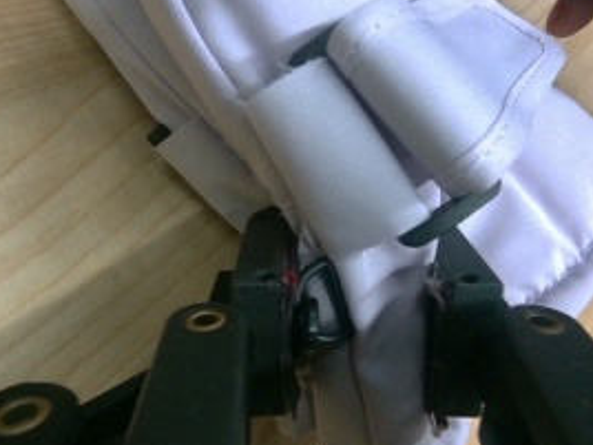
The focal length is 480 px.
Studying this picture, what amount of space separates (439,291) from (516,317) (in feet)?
0.040

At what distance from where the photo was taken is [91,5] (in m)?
0.109

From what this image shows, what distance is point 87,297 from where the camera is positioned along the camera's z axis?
99mm

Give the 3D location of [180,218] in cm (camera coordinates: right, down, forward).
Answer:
(-2.7, -0.1, 11.5)

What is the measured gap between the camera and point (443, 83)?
7.3 cm

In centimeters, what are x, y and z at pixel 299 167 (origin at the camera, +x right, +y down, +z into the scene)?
(0.1, -0.9, 7.7)

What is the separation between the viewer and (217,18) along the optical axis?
7.9cm

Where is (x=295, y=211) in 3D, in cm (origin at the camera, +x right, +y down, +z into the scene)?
(0.0, -0.2, 8.4)

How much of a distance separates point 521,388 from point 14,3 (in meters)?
0.129

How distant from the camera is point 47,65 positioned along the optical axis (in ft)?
0.363

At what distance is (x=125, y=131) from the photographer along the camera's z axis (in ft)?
0.376

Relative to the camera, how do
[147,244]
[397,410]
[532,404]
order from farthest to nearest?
[147,244]
[397,410]
[532,404]

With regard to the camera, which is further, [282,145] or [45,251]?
[45,251]

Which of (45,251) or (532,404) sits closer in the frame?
(532,404)

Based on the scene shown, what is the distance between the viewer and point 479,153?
71mm

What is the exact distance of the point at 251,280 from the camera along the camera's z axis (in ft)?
0.245

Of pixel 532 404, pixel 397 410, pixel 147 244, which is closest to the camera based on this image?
pixel 532 404

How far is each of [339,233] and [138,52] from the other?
0.064 m

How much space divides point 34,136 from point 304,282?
2.68 inches

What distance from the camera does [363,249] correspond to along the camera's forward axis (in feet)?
0.252

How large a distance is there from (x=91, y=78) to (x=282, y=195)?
0.205 feet

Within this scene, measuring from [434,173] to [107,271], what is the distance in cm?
7.0

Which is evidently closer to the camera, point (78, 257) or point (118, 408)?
point (118, 408)
